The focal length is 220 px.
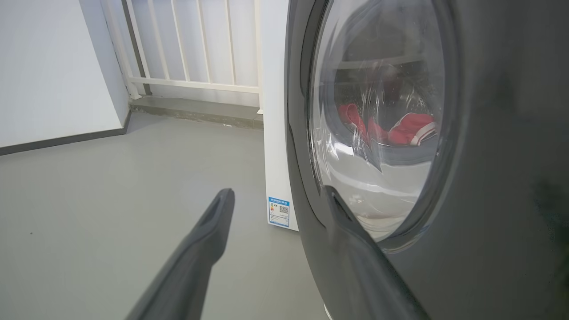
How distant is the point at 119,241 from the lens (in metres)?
0.582

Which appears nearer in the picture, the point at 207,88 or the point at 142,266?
the point at 142,266

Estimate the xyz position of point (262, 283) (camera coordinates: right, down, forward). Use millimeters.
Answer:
(-52, 305, 512)

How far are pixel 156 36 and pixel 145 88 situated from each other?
1.285 feet

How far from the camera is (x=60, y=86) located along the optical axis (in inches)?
41.97

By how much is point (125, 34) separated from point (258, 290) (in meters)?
1.575

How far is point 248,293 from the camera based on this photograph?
48.9 centimetres

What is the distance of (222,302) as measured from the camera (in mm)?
470

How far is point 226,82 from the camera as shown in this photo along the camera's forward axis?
4.246 ft

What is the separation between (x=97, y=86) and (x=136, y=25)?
42.9cm

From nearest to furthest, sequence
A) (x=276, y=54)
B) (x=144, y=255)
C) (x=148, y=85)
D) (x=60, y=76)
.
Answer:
(x=276, y=54), (x=144, y=255), (x=60, y=76), (x=148, y=85)

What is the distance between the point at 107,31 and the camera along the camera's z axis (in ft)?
3.958

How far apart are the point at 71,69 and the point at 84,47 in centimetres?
13.4

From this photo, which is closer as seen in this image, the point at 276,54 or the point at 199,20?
the point at 276,54

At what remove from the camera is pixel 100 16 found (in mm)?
1139

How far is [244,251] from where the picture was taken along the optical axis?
58.7 cm

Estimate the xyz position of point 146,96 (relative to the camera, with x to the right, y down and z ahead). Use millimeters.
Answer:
(-965, -418, 1505)

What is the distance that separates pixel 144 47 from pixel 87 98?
1.445ft

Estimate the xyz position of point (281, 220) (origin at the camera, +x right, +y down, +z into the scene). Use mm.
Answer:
(-7, 187, 625)

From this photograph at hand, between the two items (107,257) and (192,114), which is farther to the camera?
(192,114)

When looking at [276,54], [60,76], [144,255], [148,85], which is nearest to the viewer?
[276,54]

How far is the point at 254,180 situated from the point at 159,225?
347 mm

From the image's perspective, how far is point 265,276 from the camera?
20.77 inches
